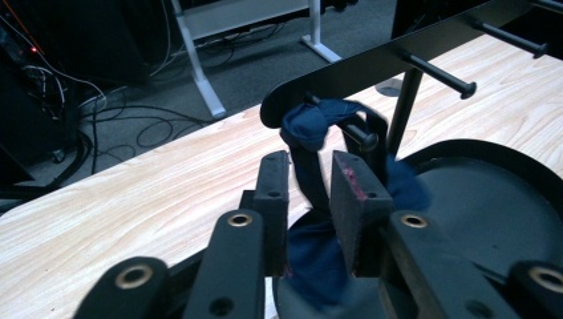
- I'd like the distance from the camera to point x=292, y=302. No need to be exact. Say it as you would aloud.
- Twenty-five centimetres.
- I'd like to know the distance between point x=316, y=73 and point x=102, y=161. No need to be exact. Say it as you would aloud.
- One hundred forty-three centimetres.
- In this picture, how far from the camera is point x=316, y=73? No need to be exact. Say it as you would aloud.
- Thirteen centimetres.
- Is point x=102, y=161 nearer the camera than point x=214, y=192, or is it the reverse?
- Point x=214, y=192.
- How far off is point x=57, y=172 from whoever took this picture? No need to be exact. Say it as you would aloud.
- One hundred twenty-six centimetres.
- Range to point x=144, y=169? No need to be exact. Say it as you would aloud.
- Thirty-seven centimetres.
